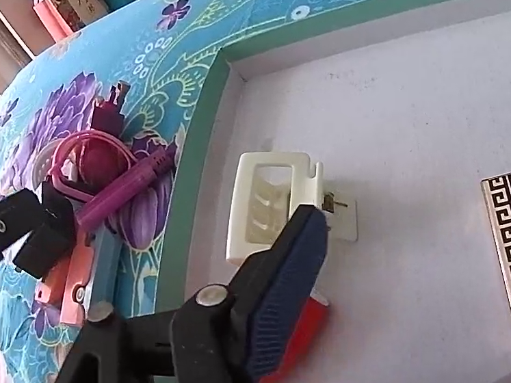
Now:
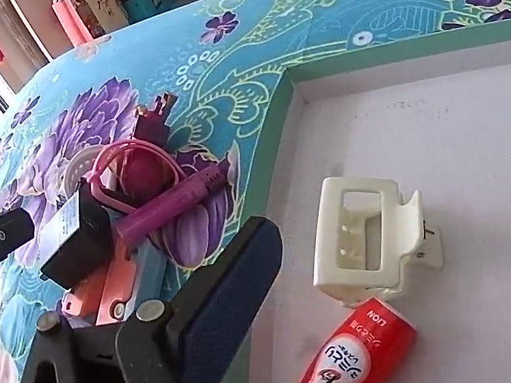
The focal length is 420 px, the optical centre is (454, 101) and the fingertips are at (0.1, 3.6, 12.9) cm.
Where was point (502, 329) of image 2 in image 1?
[415, 306]
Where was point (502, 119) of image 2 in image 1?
[429, 85]
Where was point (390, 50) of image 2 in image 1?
[319, 21]
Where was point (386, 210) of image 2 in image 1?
[295, 184]
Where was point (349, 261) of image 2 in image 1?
[268, 235]
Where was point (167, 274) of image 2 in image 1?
[122, 256]
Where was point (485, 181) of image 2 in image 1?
[405, 150]
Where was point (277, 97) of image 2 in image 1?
[210, 78]
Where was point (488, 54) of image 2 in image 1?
[420, 18]
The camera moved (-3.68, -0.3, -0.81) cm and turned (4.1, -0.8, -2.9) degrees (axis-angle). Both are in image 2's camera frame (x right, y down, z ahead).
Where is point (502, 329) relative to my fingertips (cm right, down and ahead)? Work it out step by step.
Same point in image 1: (415, 306)
Lens distortion: too large to triangulate
Depth by eye ≈ 15.0 cm
Right of the camera ≈ 1.9 cm
Down from the camera ≈ 9.1 cm
From the fingertips = (right, down, depth) − fingertips = (1.9, 9.1, 15.0) − (0.1, 3.6, 12.9) = (1.8, 5.5, 2.1) cm
Would the fingertips close on that exact spot? no
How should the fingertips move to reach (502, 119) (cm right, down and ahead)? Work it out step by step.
Same point in image 1: (429, 85)
Lens distortion: small
With the camera's turn undone = (429, 85) rotated by (-4.1, 0.8, 2.9) degrees = (435, 114)
Disparity in x = 435 − 502 = -67 px
Pixels from centre = 435 − 454 = -19 px
Depth = (focal length × move right − pixels from centre × move ahead) / disparity = (420 × (-3.68) − (-19) × (-0.81)) / (-67) = (-1545.6 − 15.39) / (-67) = -1560.99 / (-67) = 23.3 cm
Right of the camera = (x − centre x) × depth / focal length = (502 − 454) × 23.3 / 420 = 2.7 cm
Down from the camera = (y − centre y) × depth / focal length = (119 − 101) × 23.3 / 420 = 1.0 cm
From the fingertips = (right, down, depth) − fingertips = (2.7, 1.0, 23.3) − (0.1, 3.6, 12.9) = (2.6, -2.6, 10.4) cm
Would the fingertips close on that exact spot? no
